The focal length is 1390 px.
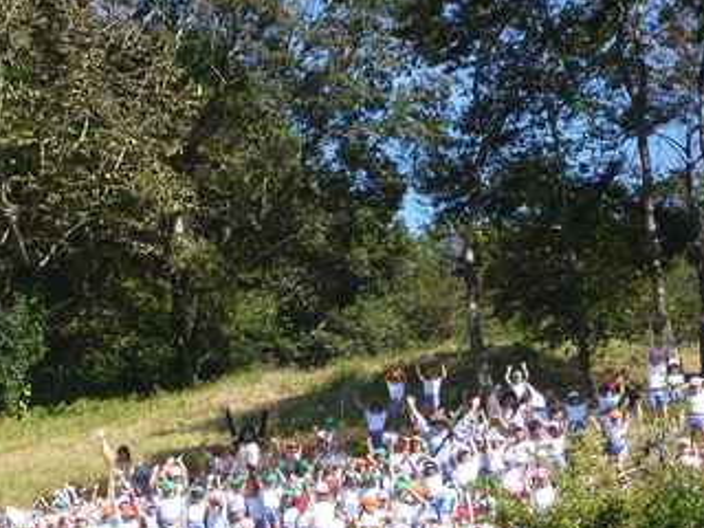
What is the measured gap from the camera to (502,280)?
109 ft

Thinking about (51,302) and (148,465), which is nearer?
(148,465)

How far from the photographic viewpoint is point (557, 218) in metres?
32.4

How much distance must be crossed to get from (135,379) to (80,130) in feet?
27.4

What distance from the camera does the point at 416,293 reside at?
53693 millimetres

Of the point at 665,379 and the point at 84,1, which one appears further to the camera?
the point at 84,1

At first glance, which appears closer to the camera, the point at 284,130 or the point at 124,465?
the point at 124,465

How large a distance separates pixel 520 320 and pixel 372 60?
10.7 metres

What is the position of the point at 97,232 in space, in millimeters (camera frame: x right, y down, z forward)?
(-7315, -915, 39890)

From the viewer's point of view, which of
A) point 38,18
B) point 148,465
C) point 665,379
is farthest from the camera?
point 38,18

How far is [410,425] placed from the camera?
93.5 feet

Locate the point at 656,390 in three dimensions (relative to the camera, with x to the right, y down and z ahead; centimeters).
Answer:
(508, 212, 2336)

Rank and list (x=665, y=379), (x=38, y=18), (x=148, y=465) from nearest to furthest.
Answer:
(x=665, y=379) → (x=148, y=465) → (x=38, y=18)

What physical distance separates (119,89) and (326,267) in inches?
382

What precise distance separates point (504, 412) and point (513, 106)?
11.2 metres

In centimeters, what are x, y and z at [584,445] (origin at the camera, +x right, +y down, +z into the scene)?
(276, 216, 1656)

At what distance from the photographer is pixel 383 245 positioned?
45905mm

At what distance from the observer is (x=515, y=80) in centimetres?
3212

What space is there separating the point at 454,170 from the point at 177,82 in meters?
12.4

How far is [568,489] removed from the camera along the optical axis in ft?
46.7

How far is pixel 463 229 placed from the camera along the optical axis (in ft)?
107

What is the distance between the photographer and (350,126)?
1641 inches

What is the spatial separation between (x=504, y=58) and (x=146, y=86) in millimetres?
12212
